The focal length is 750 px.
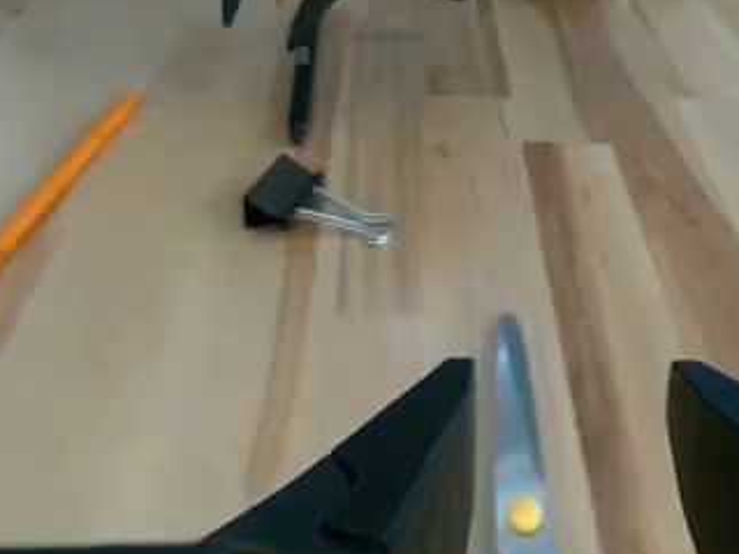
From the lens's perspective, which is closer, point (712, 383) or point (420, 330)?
point (712, 383)

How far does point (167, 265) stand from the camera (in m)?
0.29

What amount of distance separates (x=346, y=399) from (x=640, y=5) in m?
0.36

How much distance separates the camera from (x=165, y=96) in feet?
1.25

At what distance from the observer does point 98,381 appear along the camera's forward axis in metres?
0.25

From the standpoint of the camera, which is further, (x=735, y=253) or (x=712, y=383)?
(x=735, y=253)

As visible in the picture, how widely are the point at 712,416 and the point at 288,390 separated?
17.8cm

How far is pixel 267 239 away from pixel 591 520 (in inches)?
6.33

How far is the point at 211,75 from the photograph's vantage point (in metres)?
0.40

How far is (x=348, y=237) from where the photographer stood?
0.988ft

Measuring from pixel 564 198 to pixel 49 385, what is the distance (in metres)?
0.20

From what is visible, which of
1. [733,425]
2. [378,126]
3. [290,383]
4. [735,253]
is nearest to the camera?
[733,425]

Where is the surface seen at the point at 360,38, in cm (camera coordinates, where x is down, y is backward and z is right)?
(-13.5, -42.9, -0.4)

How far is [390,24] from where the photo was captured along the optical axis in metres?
0.44

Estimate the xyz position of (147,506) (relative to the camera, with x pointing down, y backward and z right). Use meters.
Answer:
(0.062, -0.220, -0.059)

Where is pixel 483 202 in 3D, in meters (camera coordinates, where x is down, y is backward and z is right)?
(-0.032, -0.316, 0.049)

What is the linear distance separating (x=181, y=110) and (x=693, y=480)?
327mm

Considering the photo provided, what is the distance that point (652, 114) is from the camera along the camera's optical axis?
0.37 meters

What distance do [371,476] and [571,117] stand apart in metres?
0.33

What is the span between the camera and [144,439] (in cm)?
23.6

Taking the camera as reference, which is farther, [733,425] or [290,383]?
[290,383]

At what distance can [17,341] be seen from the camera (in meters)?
0.27

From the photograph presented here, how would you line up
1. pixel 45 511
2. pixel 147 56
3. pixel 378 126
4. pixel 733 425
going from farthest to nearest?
pixel 147 56 > pixel 378 126 > pixel 45 511 > pixel 733 425
